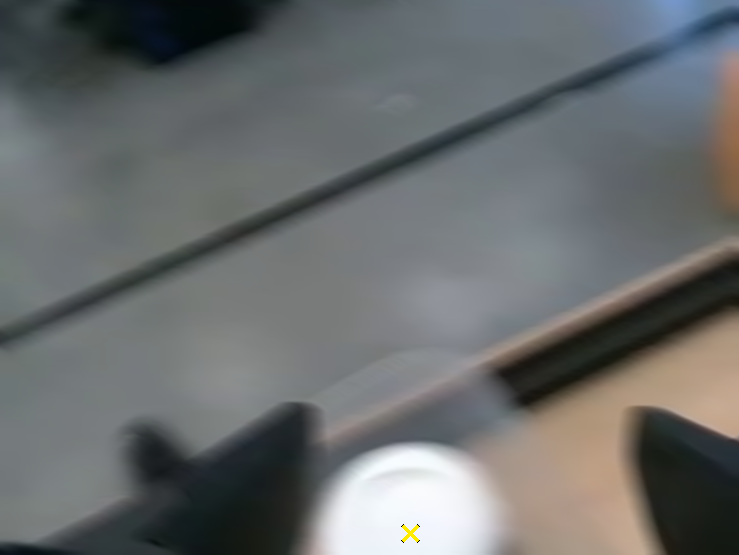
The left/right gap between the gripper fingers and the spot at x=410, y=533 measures 0.8 centimetres to the left.
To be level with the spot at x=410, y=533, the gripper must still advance 3.0 centimetres.
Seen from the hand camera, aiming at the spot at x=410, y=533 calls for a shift down.
